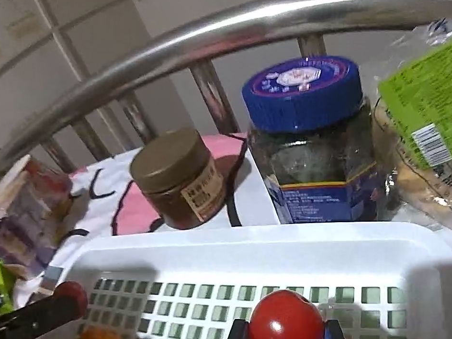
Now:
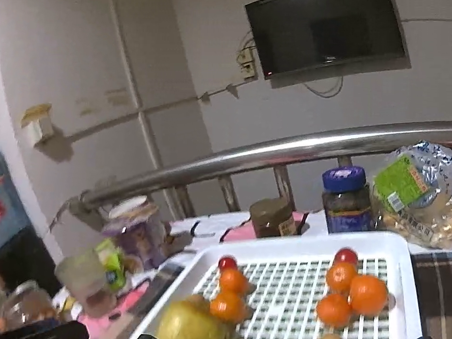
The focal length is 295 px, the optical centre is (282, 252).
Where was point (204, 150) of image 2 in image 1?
hidden
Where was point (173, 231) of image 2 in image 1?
[73, 189]
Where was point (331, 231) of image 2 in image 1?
[279, 218]
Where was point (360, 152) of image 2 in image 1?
[340, 28]
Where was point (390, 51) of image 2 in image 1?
out of view
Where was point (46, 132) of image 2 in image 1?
out of view
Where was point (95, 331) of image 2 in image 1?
out of view
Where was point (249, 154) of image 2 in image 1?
[148, 56]
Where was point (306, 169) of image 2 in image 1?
[270, 54]
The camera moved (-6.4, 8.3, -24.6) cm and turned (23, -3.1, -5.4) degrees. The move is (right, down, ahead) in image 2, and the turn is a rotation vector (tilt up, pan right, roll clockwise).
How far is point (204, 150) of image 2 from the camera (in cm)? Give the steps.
Match in image 1: hidden, so can't triangulate
Depth by eye ≈ 173.7 cm
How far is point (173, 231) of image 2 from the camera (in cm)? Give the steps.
Match in image 1: (73, 189)
Lens distortion: too large to triangulate
Depth by eye ≈ 67.2 cm
